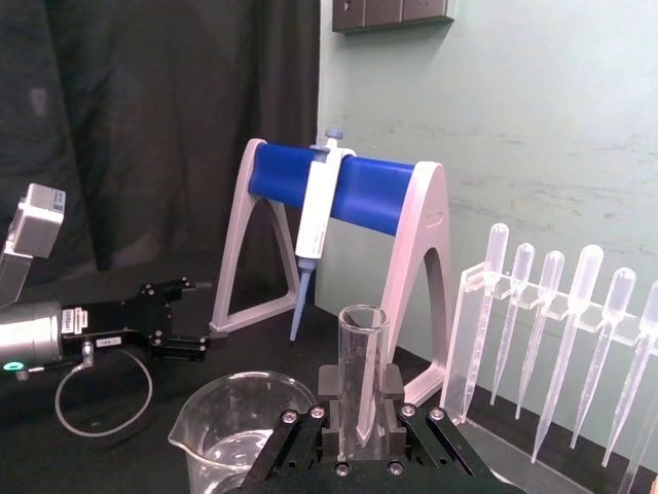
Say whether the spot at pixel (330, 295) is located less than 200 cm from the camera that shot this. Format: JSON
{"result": true}
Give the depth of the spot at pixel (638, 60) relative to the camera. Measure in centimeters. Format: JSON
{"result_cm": 56}
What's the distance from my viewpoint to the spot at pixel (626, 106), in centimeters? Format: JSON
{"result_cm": 58}
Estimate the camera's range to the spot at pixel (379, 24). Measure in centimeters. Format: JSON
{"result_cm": 77}
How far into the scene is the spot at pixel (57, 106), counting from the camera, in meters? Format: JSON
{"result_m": 0.66}
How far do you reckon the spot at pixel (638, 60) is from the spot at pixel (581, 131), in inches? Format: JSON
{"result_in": 4}
